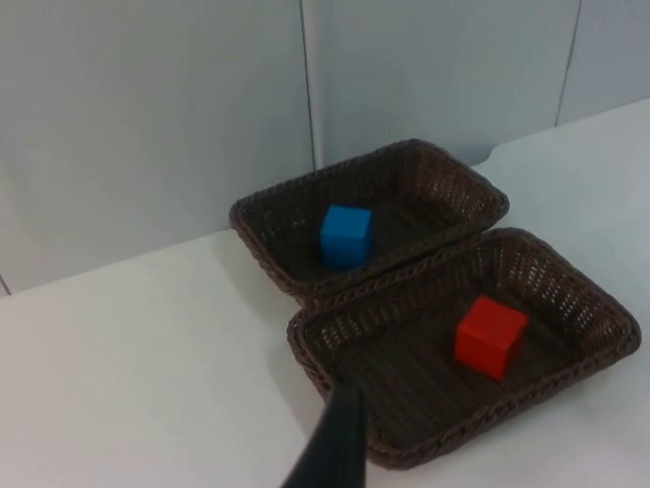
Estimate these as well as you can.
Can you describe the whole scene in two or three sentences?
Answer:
Two shallow, dark brown woven baskets sit next to each other on a white surface, in front of pale grey panels. The basket at the back contains a blue cube, and the one in front contains a red cube. A dark, blurry shape, probably part of the gripper, pokes in from the bottom edge.
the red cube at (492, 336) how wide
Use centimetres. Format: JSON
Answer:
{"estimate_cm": 5.3}
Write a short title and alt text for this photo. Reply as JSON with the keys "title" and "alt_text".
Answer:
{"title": "Two Cubes in Two Baskets", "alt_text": "Two dark brown woven baskets on a white surface, one holding a blue cube and the other a red cube."}
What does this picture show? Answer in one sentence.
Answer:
It shows two dark brown woven baskets side by side on a white surface, with a blue cube in the farther one and a red cube in the nearer one.
